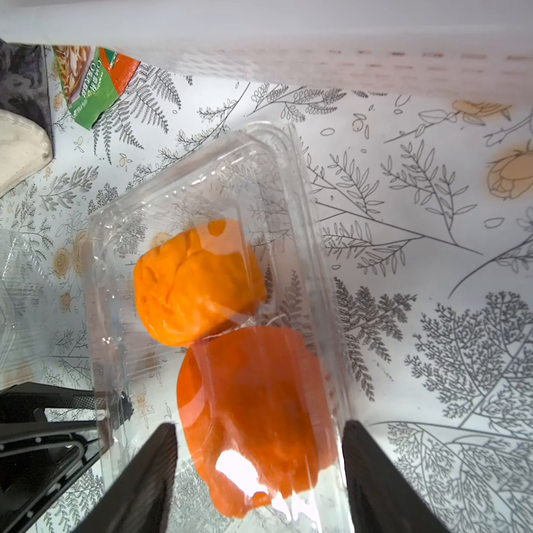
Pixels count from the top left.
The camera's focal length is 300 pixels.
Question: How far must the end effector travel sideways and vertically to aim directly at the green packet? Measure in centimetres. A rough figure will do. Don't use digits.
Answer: Fifteen centimetres to the left; eleven centimetres up

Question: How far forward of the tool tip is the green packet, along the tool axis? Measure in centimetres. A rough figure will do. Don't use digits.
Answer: Twenty-five centimetres

